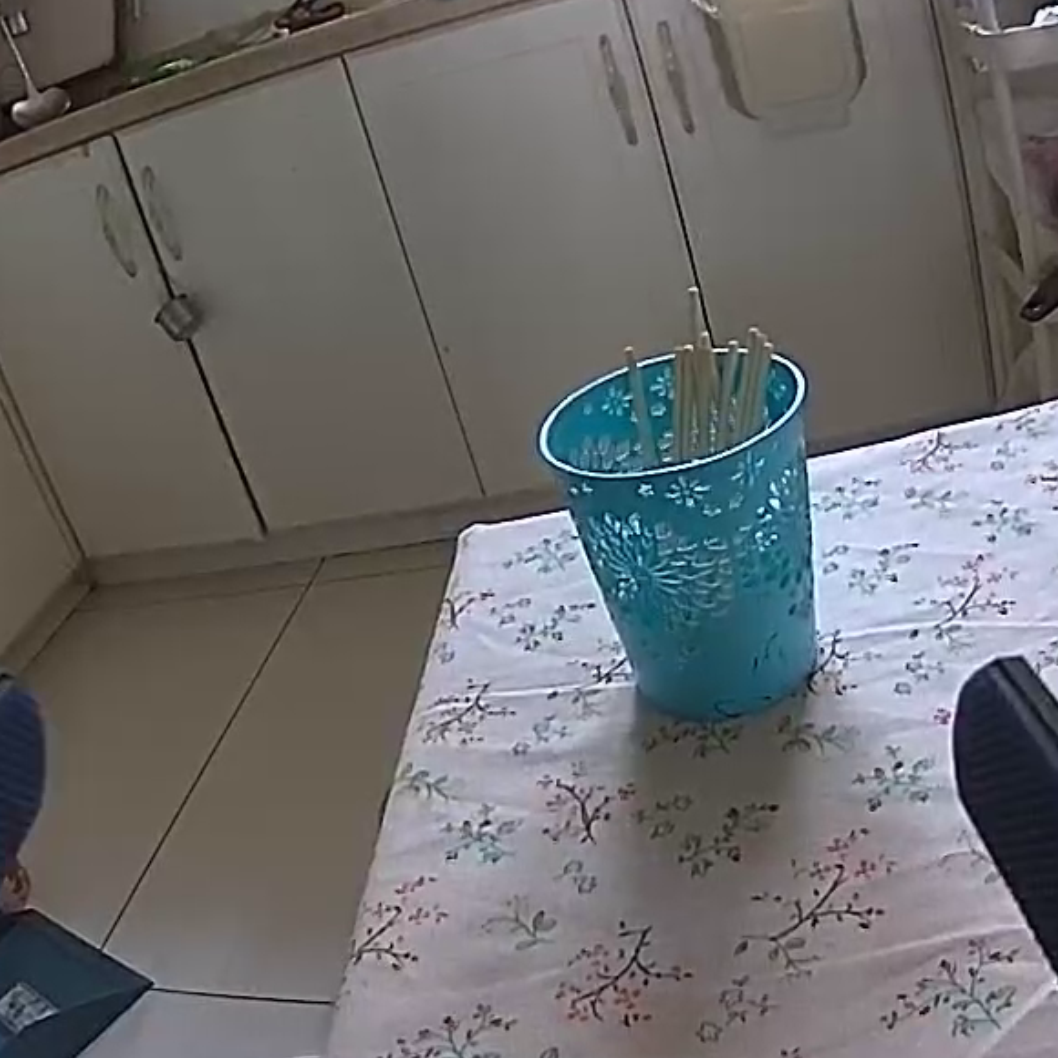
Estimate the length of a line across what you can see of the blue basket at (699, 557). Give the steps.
Actual size: about 11.0 cm
Edges: (586, 552), (810, 532)
Size in pixels = sqrt((810 - 586)^2 + (552 - 532)^2) = 225 px
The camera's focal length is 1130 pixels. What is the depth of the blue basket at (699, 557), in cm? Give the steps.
Depth = focal length * actual size / size in pixels = 1130 * 11.0 / 225 = 55.2 cm
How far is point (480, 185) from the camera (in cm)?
146.4
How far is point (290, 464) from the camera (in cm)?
169.7
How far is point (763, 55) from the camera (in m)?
1.209
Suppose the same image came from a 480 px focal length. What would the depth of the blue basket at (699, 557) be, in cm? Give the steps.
Depth = focal length * actual size / size in pixels = 480 * 11.0 / 225 = 23.5 cm
